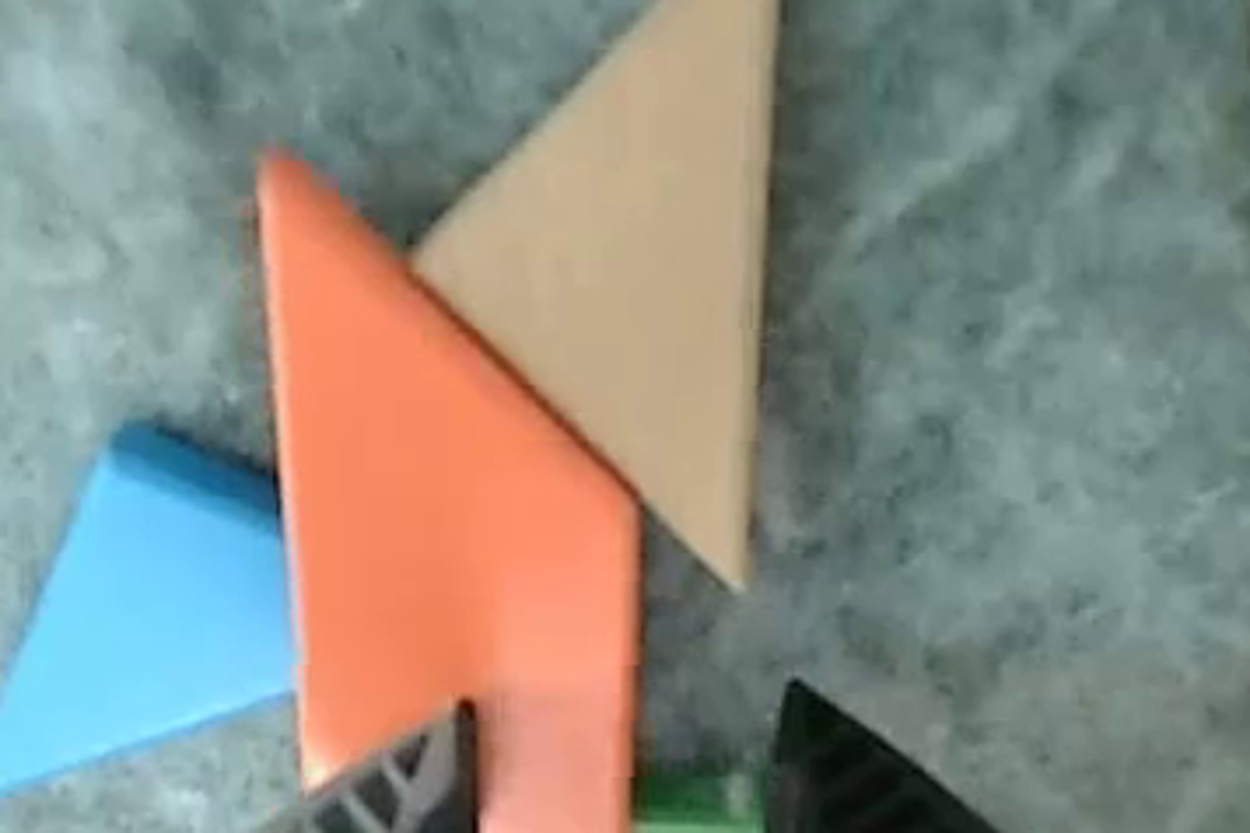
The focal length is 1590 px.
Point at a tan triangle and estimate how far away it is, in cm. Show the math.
Location: (642, 274)
Edges: (433, 228), (765, 247)
Size in pixels = √((765 - 433)² + (247 - 228)²) = 333 px
True size ≈ 2.2 cm
Distance = focal length · true size / size in pixels = 1590 · 2.2 / 333 = 10.5 cm
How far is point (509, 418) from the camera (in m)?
0.111
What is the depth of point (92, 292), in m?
0.114
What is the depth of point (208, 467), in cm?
11.9
